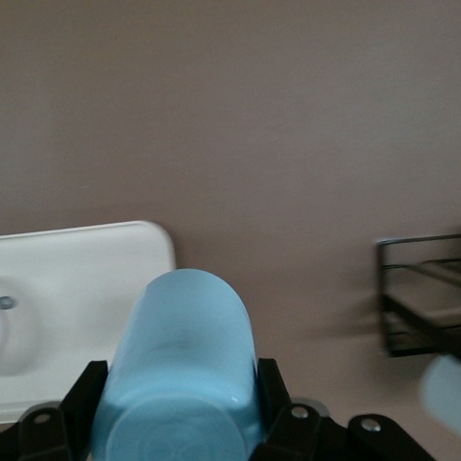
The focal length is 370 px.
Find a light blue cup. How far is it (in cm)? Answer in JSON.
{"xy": [179, 399], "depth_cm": 11.6}
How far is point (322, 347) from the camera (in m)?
0.42
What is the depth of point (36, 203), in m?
0.41
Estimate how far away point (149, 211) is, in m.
0.41
